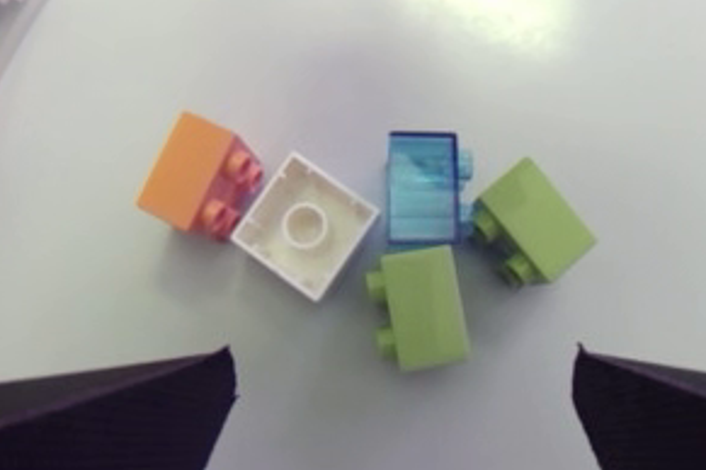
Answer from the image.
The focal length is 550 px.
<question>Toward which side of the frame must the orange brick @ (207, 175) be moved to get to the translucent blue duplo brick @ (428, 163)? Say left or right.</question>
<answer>Right.</answer>
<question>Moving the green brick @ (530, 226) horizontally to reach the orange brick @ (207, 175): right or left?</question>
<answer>Left.</answer>
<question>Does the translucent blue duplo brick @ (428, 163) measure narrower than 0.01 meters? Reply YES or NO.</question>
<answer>NO.</answer>
